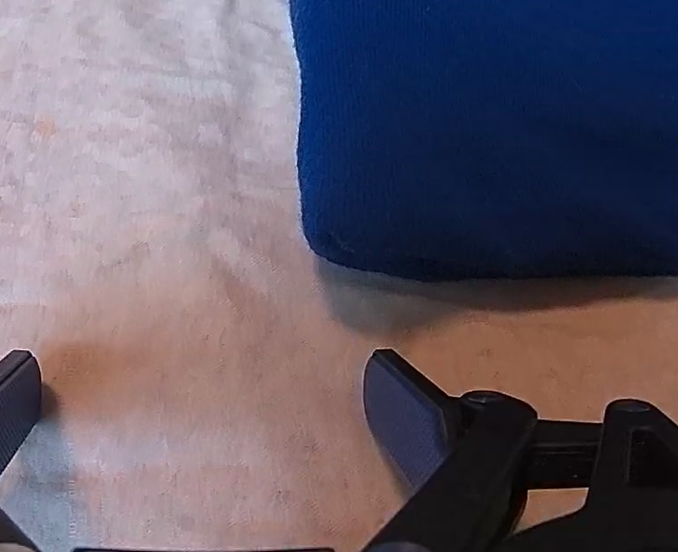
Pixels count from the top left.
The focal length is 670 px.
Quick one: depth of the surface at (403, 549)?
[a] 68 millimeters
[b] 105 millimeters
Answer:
a
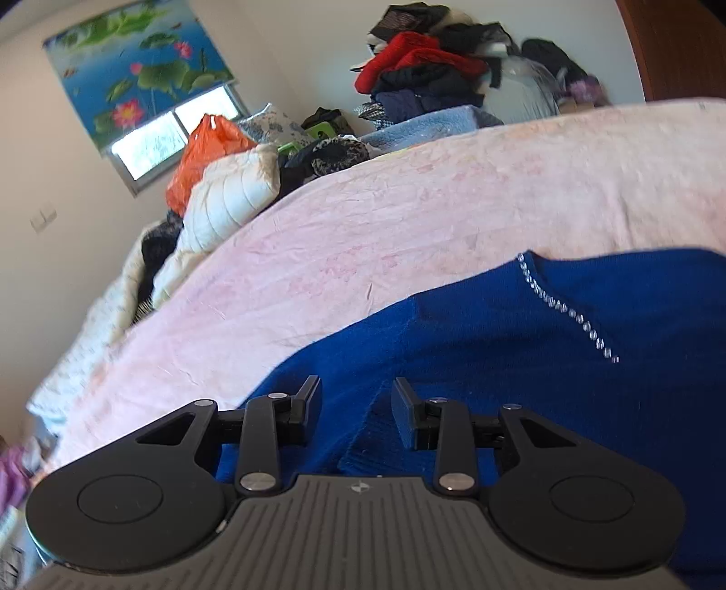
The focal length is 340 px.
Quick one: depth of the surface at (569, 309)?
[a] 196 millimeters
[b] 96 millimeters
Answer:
a
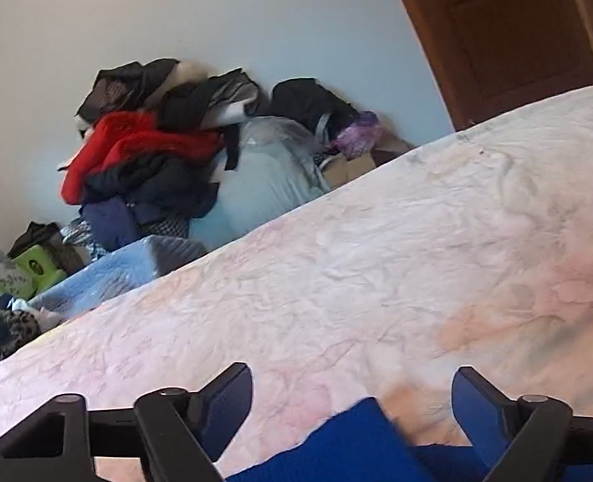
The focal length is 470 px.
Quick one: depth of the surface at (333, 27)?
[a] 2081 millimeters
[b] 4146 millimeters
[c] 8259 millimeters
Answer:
a
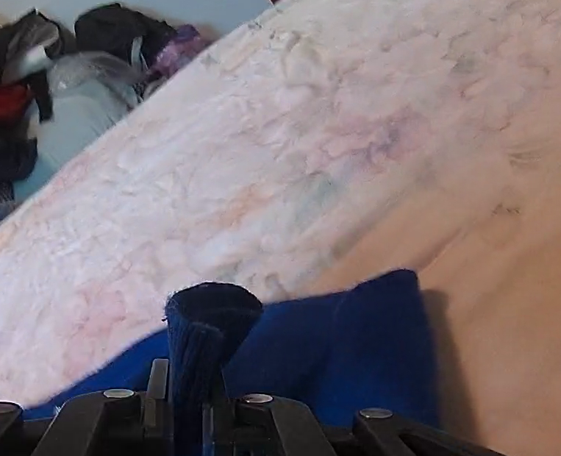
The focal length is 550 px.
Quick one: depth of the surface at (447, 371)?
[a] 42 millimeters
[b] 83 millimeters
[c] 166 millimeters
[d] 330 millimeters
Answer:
c
